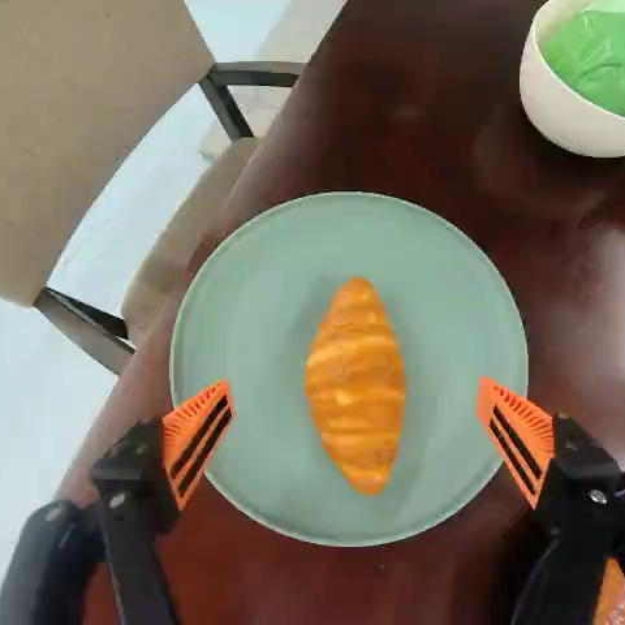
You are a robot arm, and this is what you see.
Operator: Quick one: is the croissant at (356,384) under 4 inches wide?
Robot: Yes.
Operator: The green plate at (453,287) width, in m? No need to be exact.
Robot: Somewhere near 0.26 metres.
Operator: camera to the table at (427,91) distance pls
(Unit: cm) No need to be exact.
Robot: That's 32 centimetres.
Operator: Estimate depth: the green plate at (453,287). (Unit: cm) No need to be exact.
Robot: Maybe 25 centimetres.
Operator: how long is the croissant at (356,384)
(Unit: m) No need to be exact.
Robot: Best guess, 0.14 metres.
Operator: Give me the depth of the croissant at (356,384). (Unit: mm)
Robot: The camera is 191 millimetres from the croissant at (356,384).
